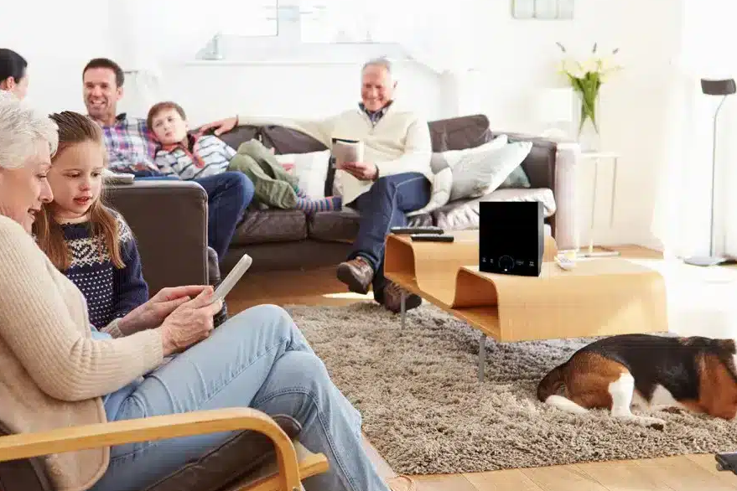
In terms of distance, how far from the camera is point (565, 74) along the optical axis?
7315 mm

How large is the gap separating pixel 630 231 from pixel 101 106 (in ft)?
12.7

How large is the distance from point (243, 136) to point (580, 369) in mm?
3031

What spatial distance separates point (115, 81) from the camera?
5.28 m

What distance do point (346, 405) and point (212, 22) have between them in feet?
16.4

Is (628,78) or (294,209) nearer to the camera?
(294,209)

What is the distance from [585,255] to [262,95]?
2.26 meters

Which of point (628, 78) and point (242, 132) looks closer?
point (242, 132)

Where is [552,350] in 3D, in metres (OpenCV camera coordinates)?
(0.71, 0.41, 4.29)

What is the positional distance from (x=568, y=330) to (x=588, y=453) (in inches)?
24.4

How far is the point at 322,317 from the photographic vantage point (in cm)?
504

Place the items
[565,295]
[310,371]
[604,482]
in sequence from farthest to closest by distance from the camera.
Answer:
[565,295]
[604,482]
[310,371]

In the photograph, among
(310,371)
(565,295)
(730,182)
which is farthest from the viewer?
(730,182)

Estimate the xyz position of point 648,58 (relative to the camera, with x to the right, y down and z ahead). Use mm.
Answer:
(1862, -1246, 7418)

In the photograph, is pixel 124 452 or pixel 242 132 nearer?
pixel 124 452

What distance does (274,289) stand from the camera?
19.3ft

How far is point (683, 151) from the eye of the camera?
698cm

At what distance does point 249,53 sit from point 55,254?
447 centimetres

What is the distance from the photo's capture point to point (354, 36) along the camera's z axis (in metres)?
7.14

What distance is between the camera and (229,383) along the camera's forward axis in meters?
2.15

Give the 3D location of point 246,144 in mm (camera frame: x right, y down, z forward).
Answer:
(-633, -522, 5720)

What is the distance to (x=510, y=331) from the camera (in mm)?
3660

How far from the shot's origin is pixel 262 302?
561cm
